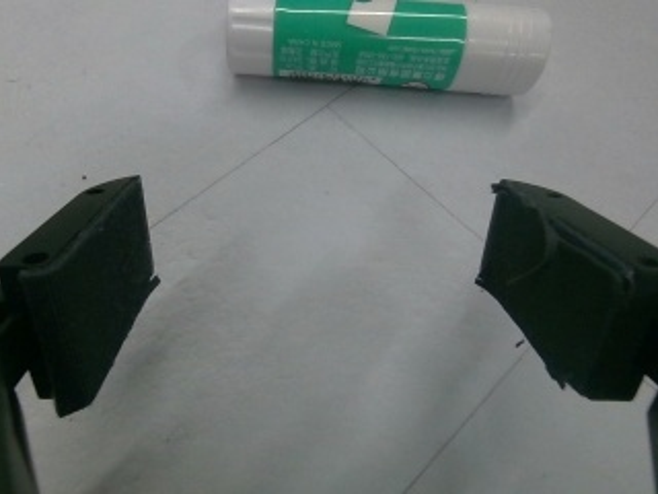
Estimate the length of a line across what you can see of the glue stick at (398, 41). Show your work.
Actual span ≈ 9.5 cm
Edge pixels: (227, 28), (547, 53)
Span in pixels = √((547 − 227)² + (53 − 28)²) = 321 px
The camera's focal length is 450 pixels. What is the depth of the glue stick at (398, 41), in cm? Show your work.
Distance = focal length × actual span / span in pixels = 450 × 9.5 / 321 = 13.3 cm
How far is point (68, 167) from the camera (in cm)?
13.4
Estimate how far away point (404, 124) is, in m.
0.144
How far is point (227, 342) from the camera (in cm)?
11.3
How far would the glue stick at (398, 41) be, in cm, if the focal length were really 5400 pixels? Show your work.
Distance = focal length × actual span / span in pixels = 5400 × 9.5 / 321 = 159.8 cm
